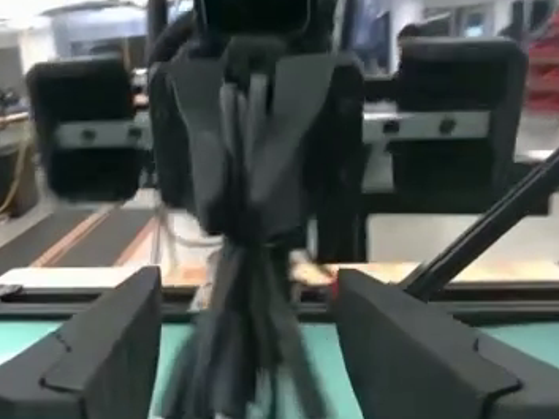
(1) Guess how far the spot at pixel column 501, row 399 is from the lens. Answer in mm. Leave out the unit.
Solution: 62
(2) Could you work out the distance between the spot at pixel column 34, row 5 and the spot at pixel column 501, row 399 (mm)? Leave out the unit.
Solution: 5399
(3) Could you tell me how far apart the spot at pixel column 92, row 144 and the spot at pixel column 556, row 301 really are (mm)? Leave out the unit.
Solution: 527
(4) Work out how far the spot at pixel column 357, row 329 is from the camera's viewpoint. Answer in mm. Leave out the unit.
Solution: 97
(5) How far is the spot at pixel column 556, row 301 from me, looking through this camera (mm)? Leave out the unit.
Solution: 571
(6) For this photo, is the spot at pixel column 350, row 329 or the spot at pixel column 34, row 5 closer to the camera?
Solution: spot at pixel column 350, row 329
